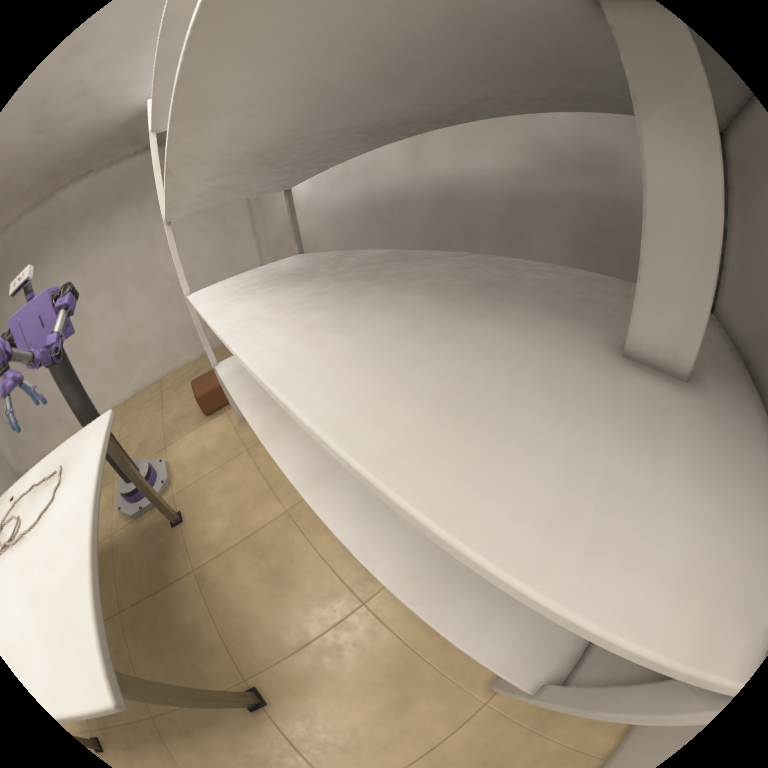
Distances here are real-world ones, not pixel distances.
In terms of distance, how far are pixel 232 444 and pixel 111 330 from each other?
2493mm

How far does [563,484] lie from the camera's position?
6.09 inches

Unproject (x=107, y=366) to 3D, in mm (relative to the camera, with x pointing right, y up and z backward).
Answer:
(-3366, 213, -2275)

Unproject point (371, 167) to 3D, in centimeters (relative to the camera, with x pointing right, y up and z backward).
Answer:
(-7.6, 131.4, -137.1)

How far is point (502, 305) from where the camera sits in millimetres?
429

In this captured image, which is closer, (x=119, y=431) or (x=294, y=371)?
(x=294, y=371)

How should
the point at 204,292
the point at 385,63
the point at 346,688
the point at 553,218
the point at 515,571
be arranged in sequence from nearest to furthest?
the point at 515,571 → the point at 385,63 → the point at 346,688 → the point at 553,218 → the point at 204,292

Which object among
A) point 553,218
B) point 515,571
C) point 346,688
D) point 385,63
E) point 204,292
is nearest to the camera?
point 515,571

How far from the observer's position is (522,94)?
0.355 meters

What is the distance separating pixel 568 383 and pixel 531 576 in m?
0.194

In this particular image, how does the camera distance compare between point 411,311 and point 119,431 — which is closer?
point 411,311

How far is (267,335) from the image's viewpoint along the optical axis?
45.9 cm

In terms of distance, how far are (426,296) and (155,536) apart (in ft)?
5.941

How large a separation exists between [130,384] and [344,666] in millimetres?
3745

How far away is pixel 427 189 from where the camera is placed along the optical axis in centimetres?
121.5

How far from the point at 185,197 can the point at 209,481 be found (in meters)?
1.530

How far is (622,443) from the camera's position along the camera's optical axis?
0.166 m

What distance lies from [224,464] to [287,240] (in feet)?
7.331

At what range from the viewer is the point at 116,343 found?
2.298 meters

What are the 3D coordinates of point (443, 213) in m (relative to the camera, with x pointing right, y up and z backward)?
(0.301, 0.862, -1.234)

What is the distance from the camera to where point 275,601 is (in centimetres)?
84.7

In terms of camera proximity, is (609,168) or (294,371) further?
(609,168)

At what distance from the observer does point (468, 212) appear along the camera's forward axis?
44.64 inches
